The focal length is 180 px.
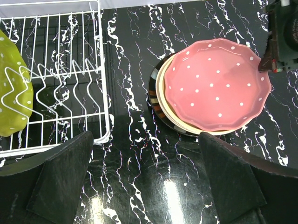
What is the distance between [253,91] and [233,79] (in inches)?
1.66

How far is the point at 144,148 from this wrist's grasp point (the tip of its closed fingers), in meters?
0.249

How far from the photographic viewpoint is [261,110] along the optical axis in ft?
1.073

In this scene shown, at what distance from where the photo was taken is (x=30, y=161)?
8.4 centimetres

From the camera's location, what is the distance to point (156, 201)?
0.358m

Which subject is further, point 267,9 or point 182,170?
point 182,170

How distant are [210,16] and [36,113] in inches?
21.27

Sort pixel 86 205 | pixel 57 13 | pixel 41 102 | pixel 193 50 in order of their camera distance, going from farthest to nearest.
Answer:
pixel 57 13, pixel 41 102, pixel 193 50, pixel 86 205

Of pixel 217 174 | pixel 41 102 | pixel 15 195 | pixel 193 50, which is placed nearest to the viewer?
pixel 15 195

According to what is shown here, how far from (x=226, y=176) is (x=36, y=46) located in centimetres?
54.1

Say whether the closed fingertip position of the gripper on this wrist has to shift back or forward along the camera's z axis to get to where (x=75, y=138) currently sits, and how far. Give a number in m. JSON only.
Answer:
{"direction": "back", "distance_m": 0.028}

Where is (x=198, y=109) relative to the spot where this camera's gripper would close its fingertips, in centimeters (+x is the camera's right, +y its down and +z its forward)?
(9.7, -2.9, 20.5)

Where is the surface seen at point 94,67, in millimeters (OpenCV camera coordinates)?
(-139, -117, 456)

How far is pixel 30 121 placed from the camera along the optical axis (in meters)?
0.395

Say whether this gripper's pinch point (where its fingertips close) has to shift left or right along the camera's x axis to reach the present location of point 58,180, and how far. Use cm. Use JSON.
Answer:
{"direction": "left", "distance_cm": 4.4}

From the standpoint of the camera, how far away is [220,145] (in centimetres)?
11.1

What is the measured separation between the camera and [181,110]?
1.161 feet

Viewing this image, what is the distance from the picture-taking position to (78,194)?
117mm

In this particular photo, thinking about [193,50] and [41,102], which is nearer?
[193,50]

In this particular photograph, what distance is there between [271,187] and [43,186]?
0.091 m

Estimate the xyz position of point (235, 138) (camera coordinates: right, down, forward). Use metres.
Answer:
(0.196, 0.057, 0.410)

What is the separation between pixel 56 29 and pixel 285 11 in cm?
50.9

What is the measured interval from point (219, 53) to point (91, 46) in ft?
1.051

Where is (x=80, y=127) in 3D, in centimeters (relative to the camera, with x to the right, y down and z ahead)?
(-15.2, 3.2, 39.9)

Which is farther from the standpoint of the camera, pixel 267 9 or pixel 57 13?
pixel 57 13

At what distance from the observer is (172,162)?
385 mm

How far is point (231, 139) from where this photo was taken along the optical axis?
1.340ft
